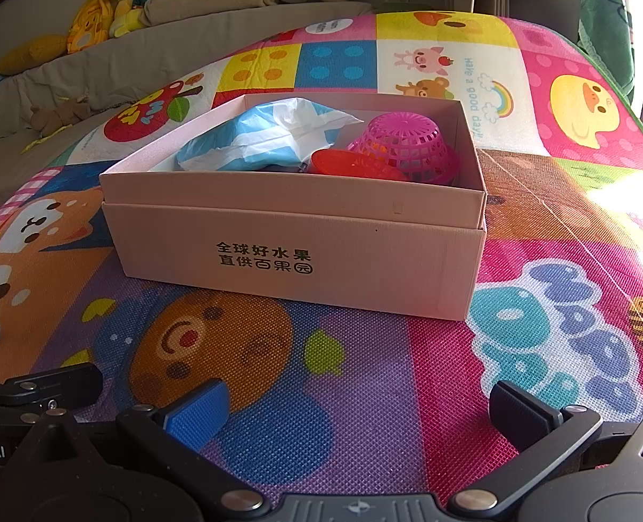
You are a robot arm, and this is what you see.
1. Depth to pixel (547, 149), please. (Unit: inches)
about 16 inches
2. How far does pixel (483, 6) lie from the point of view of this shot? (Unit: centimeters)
about 66 centimeters
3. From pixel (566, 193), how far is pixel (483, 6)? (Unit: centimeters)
about 61 centimeters
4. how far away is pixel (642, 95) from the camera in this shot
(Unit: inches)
about 85 inches
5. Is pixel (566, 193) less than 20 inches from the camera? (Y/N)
Y
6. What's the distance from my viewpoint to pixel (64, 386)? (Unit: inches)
about 5 inches
